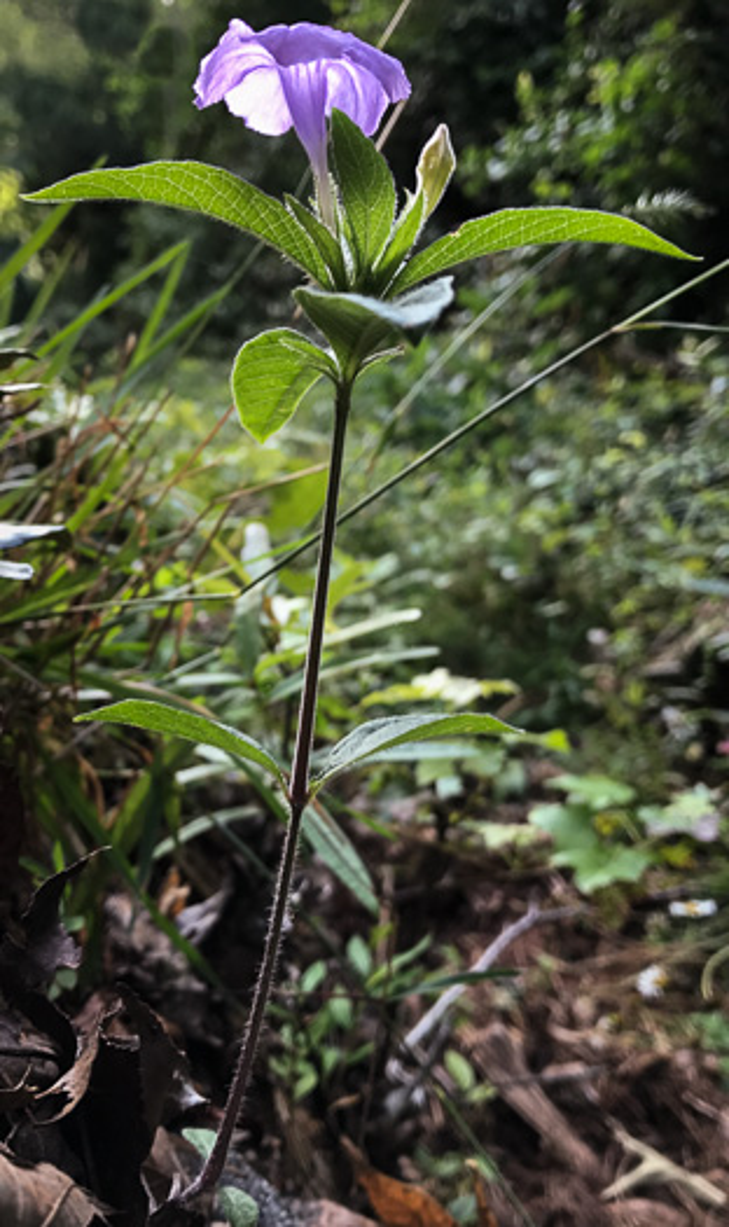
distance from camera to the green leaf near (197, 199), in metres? 0.217 metres
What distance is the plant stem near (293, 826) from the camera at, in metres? 0.241 metres
